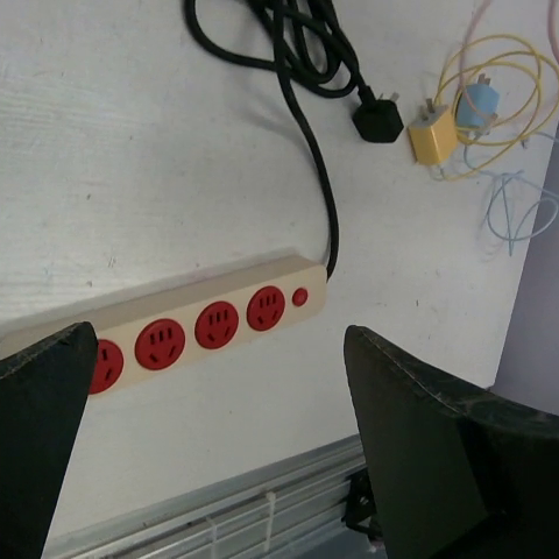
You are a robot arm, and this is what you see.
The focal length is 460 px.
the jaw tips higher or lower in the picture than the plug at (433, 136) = lower
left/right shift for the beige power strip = 46 mm left
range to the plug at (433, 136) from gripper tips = 379 mm
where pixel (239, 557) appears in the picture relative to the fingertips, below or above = below
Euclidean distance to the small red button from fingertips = 228 mm
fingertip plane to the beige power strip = 82 mm
